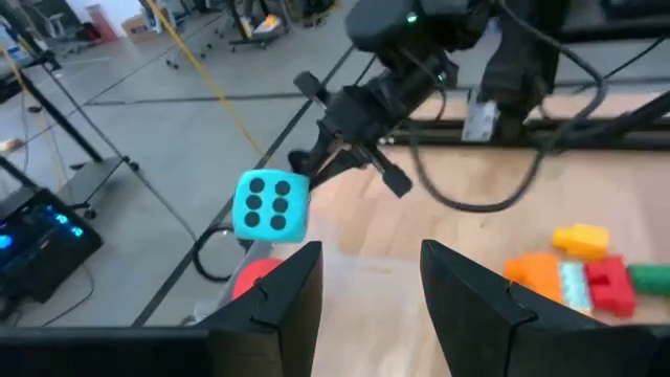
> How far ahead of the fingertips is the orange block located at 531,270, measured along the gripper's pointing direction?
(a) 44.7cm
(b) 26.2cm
b
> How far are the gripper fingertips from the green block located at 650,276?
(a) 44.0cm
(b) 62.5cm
a
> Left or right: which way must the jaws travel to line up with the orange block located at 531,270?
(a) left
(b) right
b
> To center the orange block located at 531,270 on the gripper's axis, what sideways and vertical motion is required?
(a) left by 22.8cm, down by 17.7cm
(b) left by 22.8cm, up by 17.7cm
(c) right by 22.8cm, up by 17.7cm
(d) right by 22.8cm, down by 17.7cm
d
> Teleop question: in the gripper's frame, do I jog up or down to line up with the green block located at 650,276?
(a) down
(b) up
a
